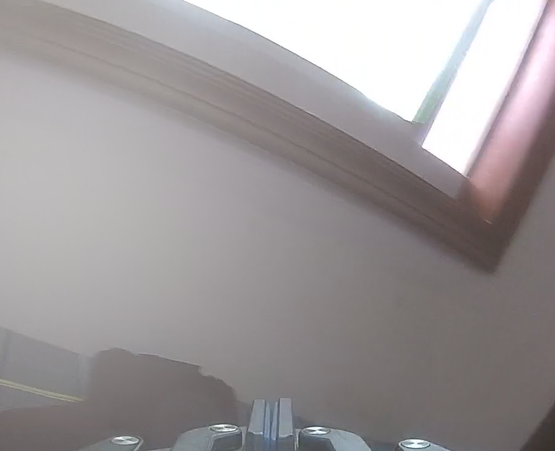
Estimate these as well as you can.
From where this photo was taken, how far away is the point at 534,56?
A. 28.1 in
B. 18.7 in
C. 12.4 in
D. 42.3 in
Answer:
A.
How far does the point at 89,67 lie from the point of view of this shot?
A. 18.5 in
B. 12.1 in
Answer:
A.
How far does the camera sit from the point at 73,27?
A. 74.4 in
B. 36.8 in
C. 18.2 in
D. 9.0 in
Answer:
C.
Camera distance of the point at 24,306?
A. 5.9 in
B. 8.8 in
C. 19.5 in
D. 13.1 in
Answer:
C.
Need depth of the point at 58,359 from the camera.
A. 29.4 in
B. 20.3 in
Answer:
B.
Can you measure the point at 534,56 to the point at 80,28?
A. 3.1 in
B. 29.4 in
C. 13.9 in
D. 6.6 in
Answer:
B.
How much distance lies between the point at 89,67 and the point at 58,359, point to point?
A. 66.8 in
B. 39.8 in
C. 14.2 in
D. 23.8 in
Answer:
C.
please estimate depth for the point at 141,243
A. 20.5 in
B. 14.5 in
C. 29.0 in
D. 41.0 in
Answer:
A.
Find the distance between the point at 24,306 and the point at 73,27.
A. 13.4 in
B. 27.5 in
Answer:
A.
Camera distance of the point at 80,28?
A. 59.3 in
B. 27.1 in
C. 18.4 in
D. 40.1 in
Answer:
C.
